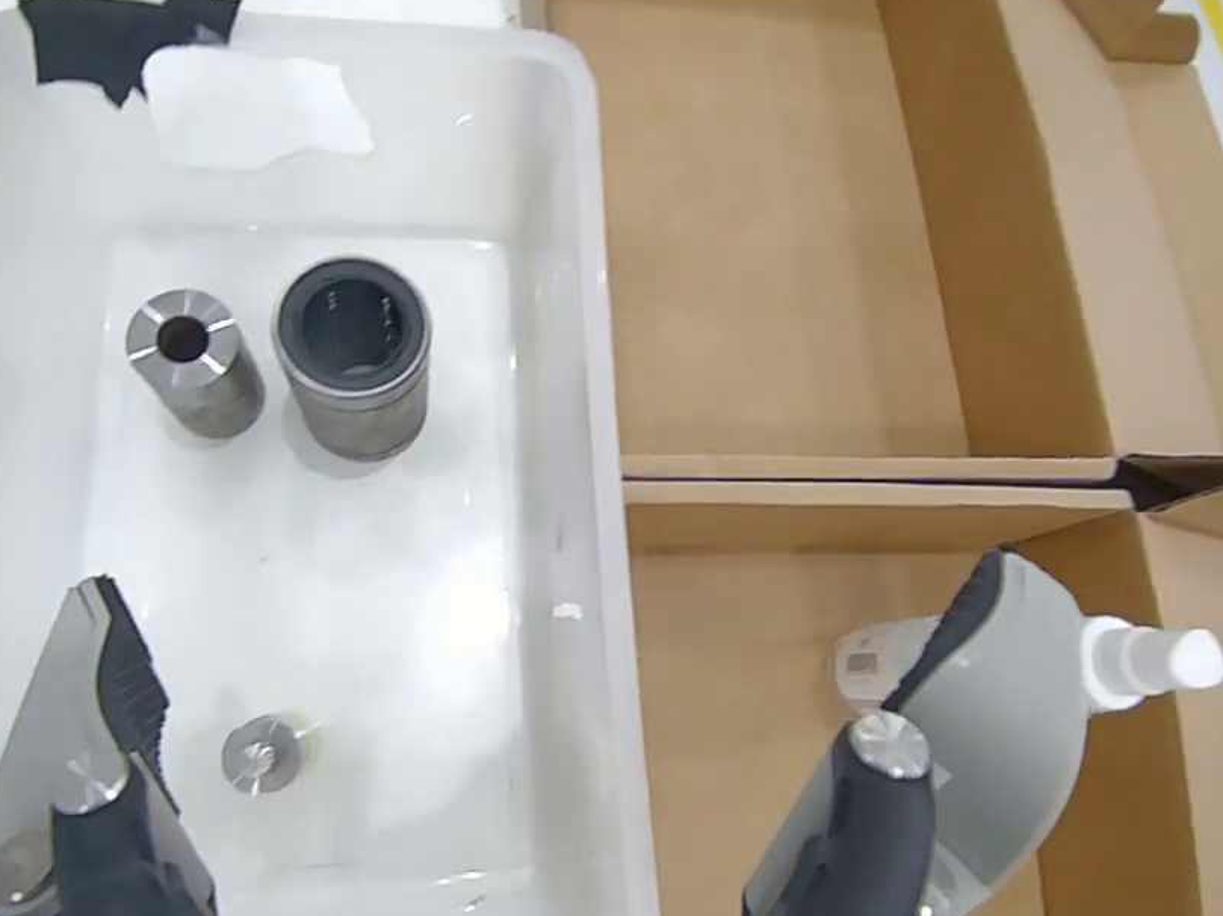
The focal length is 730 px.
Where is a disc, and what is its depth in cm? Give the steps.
Position in the image: (263, 755)
Edge pixels: (255, 796), (275, 714)
Span in pixels = sqrt((275 - 255)^2 + (796 - 714)^2) = 84 px
Real span: about 2.6 cm
Depth = focal length * real span / span in pixels = 730 * 2.6 / 84 = 22.6 cm
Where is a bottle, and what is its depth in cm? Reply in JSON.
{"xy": [1137, 662], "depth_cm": 18.1}
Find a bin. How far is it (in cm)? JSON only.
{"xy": [591, 262], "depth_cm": 22.3}
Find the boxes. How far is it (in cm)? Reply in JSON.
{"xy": [789, 216], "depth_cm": 34.9}
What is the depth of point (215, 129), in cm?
25.9
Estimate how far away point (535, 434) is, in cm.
29.6
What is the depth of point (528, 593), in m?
0.30
